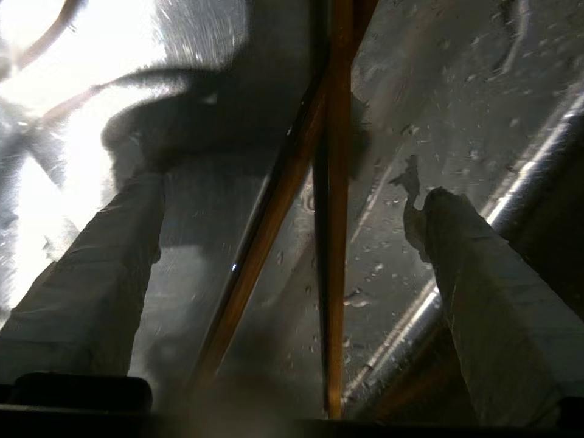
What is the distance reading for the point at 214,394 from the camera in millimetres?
196

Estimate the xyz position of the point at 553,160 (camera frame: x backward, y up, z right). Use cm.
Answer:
(-17.8, 2.5, 11.2)

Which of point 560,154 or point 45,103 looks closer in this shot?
point 45,103

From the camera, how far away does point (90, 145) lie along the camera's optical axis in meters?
0.134

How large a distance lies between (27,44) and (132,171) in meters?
0.051

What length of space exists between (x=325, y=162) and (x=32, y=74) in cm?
10.4

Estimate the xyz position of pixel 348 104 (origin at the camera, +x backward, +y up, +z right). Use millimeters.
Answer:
(-144, 41, 20)

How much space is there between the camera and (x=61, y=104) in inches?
4.79

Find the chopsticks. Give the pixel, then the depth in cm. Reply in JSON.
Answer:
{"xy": [331, 243], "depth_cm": 16.9}

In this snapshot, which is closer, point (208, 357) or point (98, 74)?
point (98, 74)

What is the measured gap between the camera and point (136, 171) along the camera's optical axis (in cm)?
14.4

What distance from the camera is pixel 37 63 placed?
0.115 m

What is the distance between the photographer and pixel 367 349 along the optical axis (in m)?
0.209

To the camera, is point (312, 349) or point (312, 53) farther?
point (312, 349)

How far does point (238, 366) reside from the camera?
0.191m

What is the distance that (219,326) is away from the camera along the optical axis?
17.7 cm

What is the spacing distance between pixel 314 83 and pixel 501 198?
100 mm
